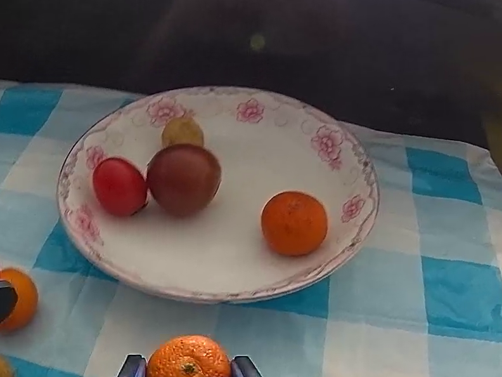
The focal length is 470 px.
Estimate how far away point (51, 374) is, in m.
0.215
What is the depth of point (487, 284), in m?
0.238
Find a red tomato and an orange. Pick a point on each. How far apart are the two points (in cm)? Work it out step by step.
Red tomato: pixel (120, 186), depth ~ 25.3 cm
Orange: pixel (295, 215), depth ~ 23.2 cm
Offset across the image ~ 9.3 cm
Depth offset = 25.3 - 23.2 = 2.1 cm
Total distance = sqrt(offset across the image**2 + depth offset**2) = sqrt(9.3**2 + 2.1**2) = 9.5 cm
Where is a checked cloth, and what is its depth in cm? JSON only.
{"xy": [411, 313], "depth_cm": 22.9}
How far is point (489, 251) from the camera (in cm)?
25.5
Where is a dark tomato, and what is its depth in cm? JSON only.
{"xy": [183, 178], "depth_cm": 24.9}
